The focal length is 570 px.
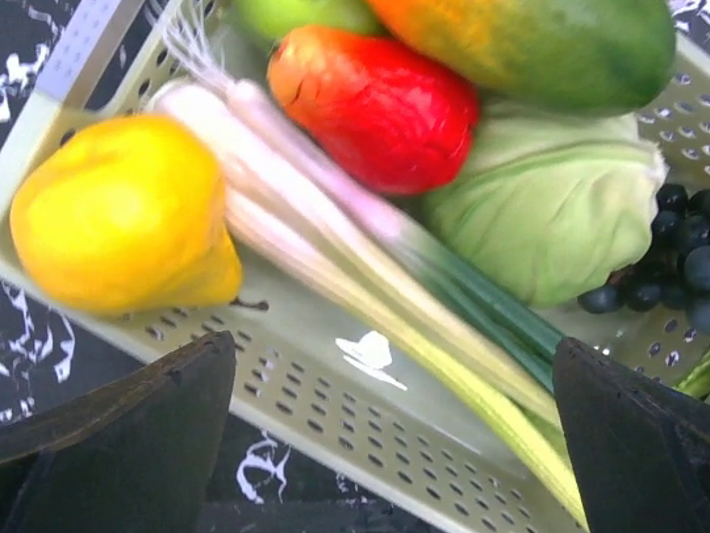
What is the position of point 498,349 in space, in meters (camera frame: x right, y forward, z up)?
(0.058, 0.225, -0.033)

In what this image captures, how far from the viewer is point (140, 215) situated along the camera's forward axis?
18.5cm

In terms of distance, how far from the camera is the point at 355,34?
0.196 meters

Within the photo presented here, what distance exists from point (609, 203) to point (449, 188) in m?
0.060

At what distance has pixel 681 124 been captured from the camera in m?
0.242

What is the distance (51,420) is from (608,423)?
0.099 metres

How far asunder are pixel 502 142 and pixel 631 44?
0.057m

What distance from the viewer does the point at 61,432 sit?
0.283 ft

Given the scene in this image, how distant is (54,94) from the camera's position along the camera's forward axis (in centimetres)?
20.2

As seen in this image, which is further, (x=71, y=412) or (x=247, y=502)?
(x=247, y=502)

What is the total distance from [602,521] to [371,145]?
0.458ft

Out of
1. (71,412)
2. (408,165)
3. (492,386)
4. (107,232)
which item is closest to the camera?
(71,412)

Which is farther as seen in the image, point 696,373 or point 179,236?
point 696,373

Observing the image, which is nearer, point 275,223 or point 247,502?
point 275,223

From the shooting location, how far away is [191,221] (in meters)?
0.194

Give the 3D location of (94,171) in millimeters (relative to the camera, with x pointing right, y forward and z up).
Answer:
(-81, 185, 30)

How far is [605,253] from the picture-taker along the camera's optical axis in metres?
0.207

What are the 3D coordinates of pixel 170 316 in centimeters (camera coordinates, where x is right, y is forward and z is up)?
(-7.8, 24.7, -2.1)

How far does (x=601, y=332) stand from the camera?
0.286m

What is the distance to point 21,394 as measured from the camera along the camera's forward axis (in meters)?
0.306

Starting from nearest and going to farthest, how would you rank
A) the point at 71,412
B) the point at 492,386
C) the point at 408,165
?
the point at 71,412 → the point at 408,165 → the point at 492,386

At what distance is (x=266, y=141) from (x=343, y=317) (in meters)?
0.104
